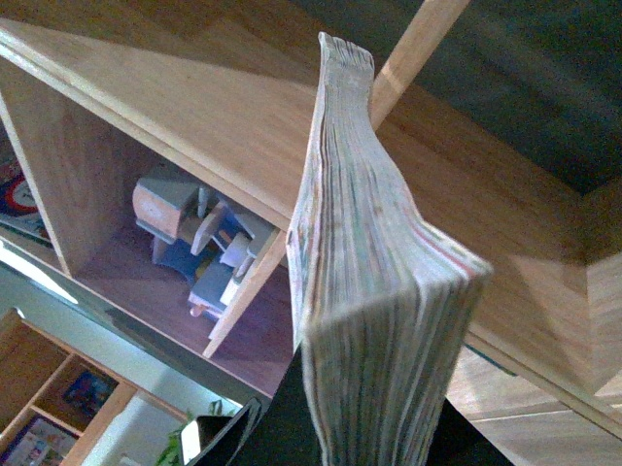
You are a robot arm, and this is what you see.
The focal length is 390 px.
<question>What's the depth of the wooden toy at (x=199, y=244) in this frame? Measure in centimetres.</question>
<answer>The wooden toy at (x=199, y=244) is at a depth of 59.4 cm.</answer>
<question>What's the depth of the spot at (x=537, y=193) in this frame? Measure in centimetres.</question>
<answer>The spot at (x=537, y=193) is at a depth of 50.7 cm.</answer>
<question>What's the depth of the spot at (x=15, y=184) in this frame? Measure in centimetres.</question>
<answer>The spot at (x=15, y=184) is at a depth of 82.3 cm.</answer>
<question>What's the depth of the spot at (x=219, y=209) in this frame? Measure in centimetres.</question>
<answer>The spot at (x=219, y=209) is at a depth of 57.8 cm.</answer>
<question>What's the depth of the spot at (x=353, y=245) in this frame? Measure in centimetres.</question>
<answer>The spot at (x=353, y=245) is at a depth of 6.6 cm.</answer>
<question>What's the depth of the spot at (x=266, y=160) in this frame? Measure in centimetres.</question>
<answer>The spot at (x=266, y=160) is at a depth of 35.9 cm.</answer>
